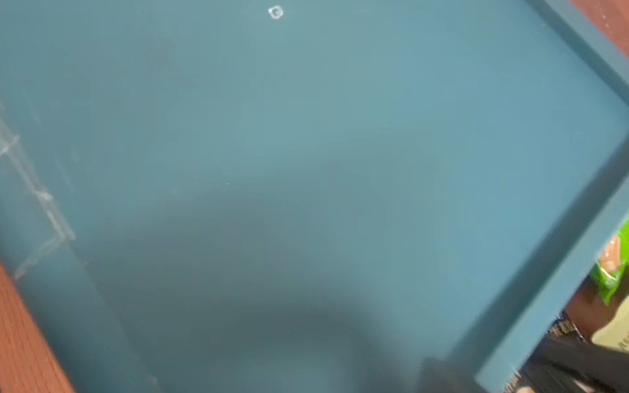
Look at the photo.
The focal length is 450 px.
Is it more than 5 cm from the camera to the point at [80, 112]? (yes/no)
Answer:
Yes.
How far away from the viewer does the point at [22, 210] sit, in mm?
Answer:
84
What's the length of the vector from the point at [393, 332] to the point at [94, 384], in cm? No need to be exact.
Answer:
7
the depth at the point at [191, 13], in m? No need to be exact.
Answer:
0.12
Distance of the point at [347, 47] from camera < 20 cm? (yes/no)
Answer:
Yes.
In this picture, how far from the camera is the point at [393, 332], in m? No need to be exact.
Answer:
0.12
